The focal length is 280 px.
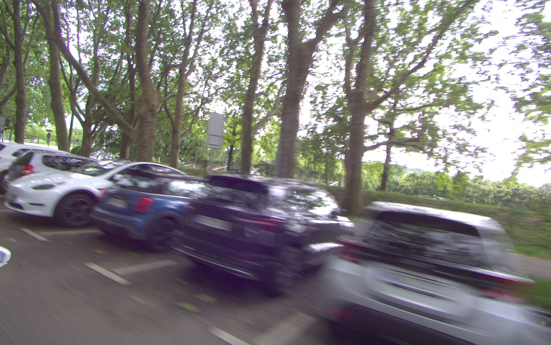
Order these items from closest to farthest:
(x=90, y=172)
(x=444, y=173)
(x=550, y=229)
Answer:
(x=90, y=172) < (x=550, y=229) < (x=444, y=173)

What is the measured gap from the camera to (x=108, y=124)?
31.6 metres

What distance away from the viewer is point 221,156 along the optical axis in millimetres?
48911

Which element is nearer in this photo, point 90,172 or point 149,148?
point 90,172

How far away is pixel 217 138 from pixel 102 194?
17.7 feet

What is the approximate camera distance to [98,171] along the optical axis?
6.66 m

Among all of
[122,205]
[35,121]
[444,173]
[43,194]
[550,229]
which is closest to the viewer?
[122,205]

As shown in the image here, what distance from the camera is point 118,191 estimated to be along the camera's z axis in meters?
5.22

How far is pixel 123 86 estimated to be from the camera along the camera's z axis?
481 inches

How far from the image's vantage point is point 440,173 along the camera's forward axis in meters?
25.3

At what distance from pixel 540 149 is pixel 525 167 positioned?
3.57m

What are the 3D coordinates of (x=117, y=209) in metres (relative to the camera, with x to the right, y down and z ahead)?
(-2.87, 0.50, 5.10)

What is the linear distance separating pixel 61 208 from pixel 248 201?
459 centimetres

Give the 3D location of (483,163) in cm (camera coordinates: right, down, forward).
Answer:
(1544, -122, 2113)

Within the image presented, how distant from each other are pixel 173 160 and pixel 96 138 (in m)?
14.4

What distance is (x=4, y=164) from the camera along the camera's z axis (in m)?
8.78

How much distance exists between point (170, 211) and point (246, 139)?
43.0ft

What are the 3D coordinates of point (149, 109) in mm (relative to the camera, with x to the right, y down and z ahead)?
(-5306, -2831, 11858)

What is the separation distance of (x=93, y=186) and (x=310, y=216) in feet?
16.3

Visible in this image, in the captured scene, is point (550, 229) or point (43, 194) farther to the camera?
point (550, 229)

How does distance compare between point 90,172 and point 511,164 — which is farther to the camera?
point 511,164

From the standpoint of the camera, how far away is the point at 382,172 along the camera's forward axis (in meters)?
25.8

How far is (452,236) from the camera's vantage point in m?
2.83
